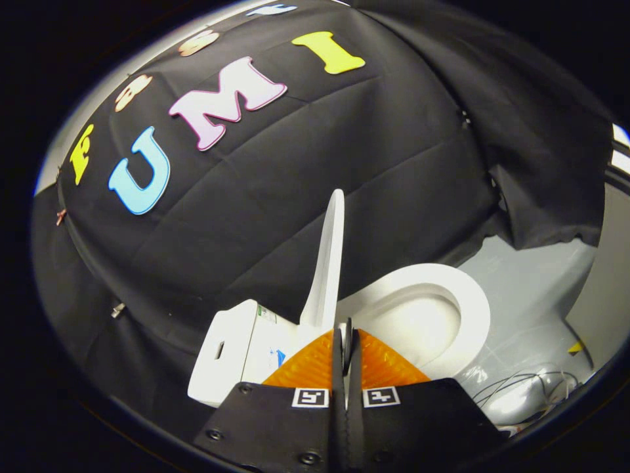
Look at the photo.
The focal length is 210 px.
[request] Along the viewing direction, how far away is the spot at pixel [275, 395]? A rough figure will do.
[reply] 6 cm
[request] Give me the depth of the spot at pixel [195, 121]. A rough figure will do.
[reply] 57 cm
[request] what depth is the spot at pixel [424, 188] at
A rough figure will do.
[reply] 72 cm
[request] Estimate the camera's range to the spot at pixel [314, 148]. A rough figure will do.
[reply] 65 cm
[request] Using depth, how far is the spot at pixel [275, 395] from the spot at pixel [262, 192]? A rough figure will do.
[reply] 68 cm
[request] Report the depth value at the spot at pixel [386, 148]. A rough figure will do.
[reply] 66 cm
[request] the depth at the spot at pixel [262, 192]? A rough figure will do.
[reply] 68 cm
